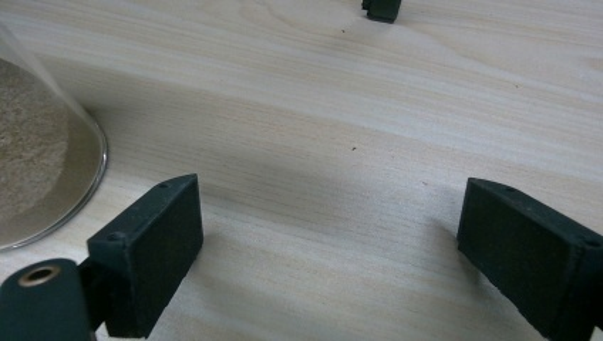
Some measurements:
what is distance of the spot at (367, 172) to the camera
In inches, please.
4.5 in or so.
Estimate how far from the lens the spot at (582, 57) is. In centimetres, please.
Its depth is about 14.2 cm.
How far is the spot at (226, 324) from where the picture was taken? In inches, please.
Its depth is about 3.5 in.
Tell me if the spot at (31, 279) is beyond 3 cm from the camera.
yep
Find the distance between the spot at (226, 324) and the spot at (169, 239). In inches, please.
Estimated: 1.4 in.
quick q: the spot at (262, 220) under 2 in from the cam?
nope
